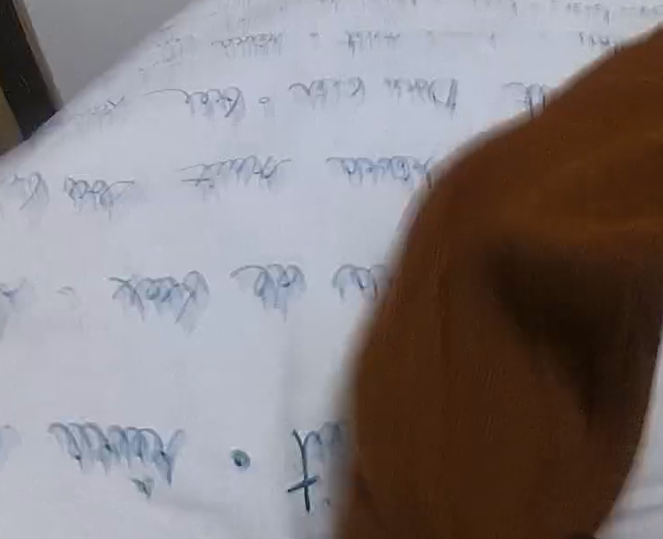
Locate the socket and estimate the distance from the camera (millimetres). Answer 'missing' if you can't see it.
missing
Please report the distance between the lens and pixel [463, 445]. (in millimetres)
144 mm
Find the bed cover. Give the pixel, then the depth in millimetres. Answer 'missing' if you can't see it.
[89, 303], 223 mm
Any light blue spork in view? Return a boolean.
false
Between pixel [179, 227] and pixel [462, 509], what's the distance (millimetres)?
161 mm
